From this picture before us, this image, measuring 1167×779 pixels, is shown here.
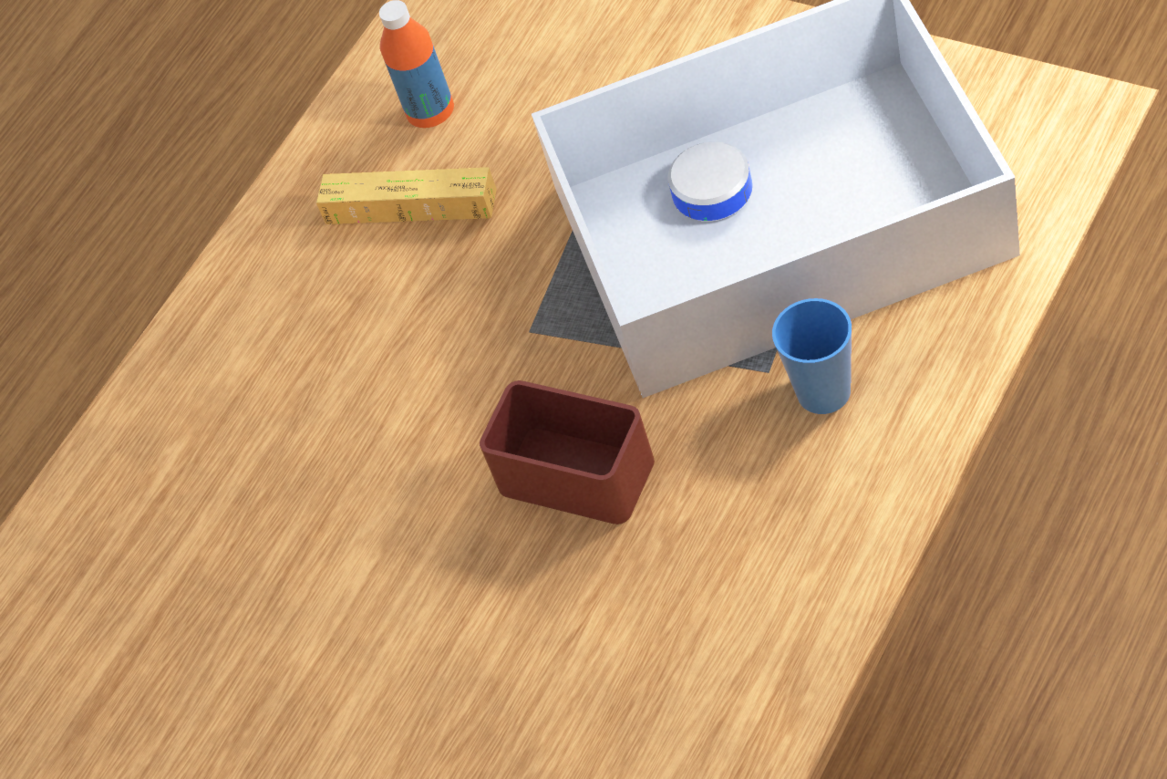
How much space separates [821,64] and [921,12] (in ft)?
3.51

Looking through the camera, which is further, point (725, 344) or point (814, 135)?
point (814, 135)

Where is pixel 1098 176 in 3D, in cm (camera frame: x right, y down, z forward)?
(51.8, -21.4, 224.9)

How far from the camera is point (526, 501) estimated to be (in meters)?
2.16

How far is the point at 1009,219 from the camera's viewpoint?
2163mm

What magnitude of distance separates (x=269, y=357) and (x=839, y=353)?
24.51 inches

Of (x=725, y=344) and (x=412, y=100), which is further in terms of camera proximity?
(x=412, y=100)

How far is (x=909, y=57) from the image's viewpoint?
7.657 ft

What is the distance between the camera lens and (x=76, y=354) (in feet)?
10.85

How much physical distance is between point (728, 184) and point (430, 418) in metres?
0.39

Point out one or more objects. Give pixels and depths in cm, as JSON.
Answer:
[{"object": "bottle", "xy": [414, 67], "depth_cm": 239.8}, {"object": "can", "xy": [710, 181], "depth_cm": 229.6}]

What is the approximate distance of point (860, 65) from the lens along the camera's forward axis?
2370 mm

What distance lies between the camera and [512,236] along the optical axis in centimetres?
235.8

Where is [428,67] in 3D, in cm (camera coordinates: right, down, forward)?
(-16.8, -34.8, 240.8)

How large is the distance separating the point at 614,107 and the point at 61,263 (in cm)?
139.3

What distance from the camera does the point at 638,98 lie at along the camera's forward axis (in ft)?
7.57

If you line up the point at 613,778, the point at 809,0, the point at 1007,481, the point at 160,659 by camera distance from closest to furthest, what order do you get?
the point at 613,778 → the point at 160,659 → the point at 1007,481 → the point at 809,0

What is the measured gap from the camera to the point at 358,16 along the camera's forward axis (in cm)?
360.4
